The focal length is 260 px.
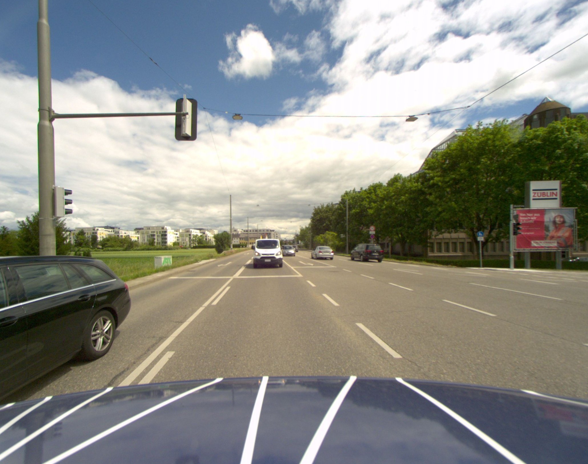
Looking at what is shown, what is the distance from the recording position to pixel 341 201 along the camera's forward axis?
54019 mm

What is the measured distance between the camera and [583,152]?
24.1 metres

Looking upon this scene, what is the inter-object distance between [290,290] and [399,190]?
97.8 feet

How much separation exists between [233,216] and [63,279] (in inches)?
1773

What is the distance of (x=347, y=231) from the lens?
46252 millimetres

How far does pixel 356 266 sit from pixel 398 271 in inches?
142

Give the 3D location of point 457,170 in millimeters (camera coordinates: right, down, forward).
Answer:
(18524, -6960, 32706)

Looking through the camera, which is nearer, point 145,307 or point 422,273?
point 145,307

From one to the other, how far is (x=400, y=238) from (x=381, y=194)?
732 centimetres

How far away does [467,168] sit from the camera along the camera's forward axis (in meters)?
28.9

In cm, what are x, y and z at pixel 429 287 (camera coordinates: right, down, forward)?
(501, 214, 1031)

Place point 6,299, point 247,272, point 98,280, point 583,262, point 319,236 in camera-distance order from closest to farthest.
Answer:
point 6,299
point 98,280
point 247,272
point 583,262
point 319,236

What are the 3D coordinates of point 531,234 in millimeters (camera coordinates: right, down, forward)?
(17708, 329, 21763)

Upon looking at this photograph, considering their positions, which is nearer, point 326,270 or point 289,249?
point 326,270

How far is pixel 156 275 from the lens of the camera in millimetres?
12889

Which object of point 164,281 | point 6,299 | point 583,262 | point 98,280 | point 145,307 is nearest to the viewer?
point 6,299

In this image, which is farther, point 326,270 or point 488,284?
point 326,270

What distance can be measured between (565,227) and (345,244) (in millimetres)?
33580

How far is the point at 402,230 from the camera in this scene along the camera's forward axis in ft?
112

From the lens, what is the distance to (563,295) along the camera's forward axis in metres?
9.09

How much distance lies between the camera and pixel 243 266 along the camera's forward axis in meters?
19.6

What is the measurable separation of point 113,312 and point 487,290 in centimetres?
1149

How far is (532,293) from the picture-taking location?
953 cm
